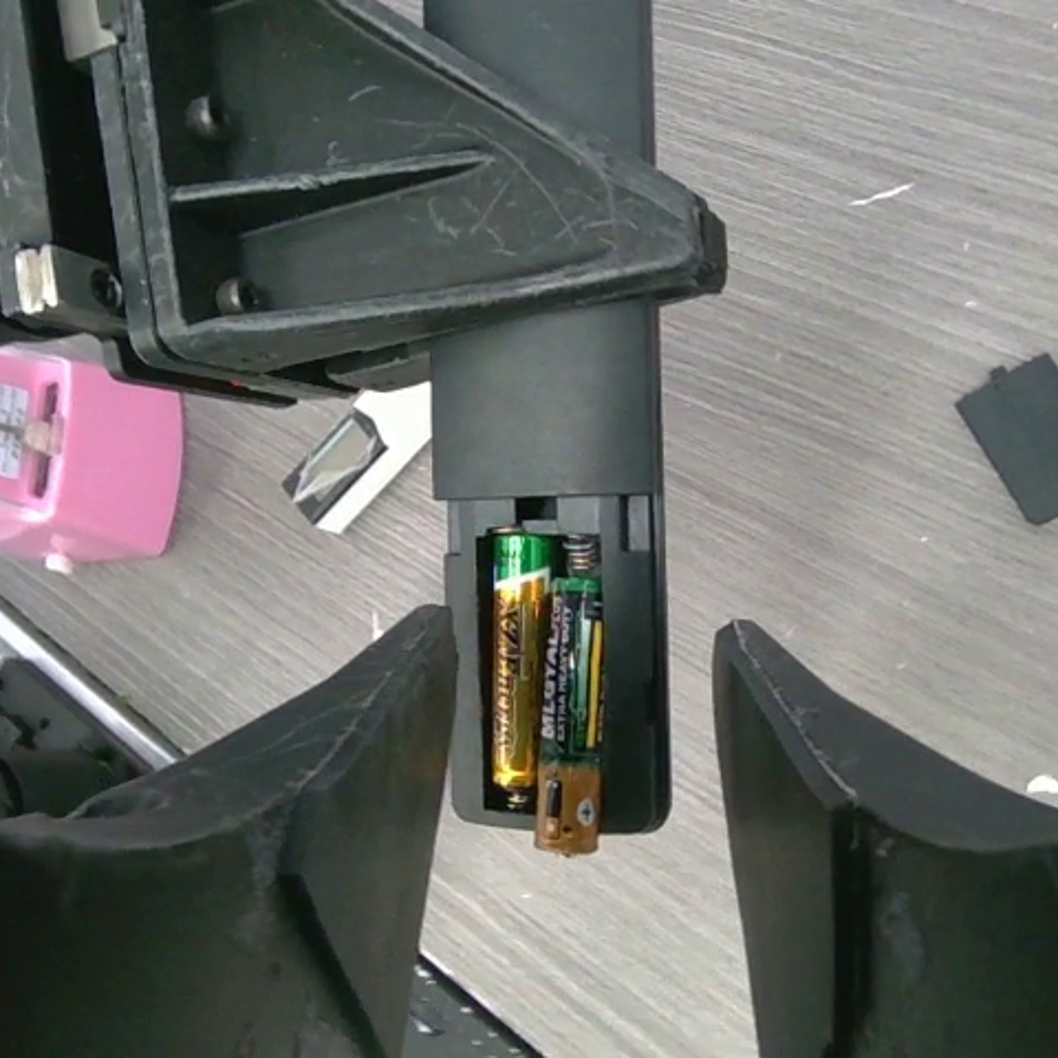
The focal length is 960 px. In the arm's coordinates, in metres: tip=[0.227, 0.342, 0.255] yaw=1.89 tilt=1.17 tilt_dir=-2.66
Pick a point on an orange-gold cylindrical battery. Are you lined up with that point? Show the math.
Orange-gold cylindrical battery: pixel (521, 549)
Where the gripper would land if lowered straight down: (586, 641)
Offset right in the image ≈ -0.010 m
Offset up in the image ≈ 0.015 m
Image right, in the arm's axes = (cos(yaw), sin(yaw)) = (cos(1.89), sin(1.89)) = (-0.314, 0.949)
Image up, in the arm's axes = (-sin(yaw), cos(yaw)) = (-0.949, -0.314)
Move = offset right * image right + offset up * image up = -0.010 * (-0.314, 0.949) + 0.015 * (-0.949, -0.314) = (-0.011, -0.014) m
New position = tip + move = (0.227, 0.342) + (-0.011, -0.014) = (0.216, 0.328) m
Length of the move = sqrt((-0.011)^2 + (-0.014)^2) = 0.018 m
Lined up (within 0.02 m)? 0.018 < 0.02, so yes
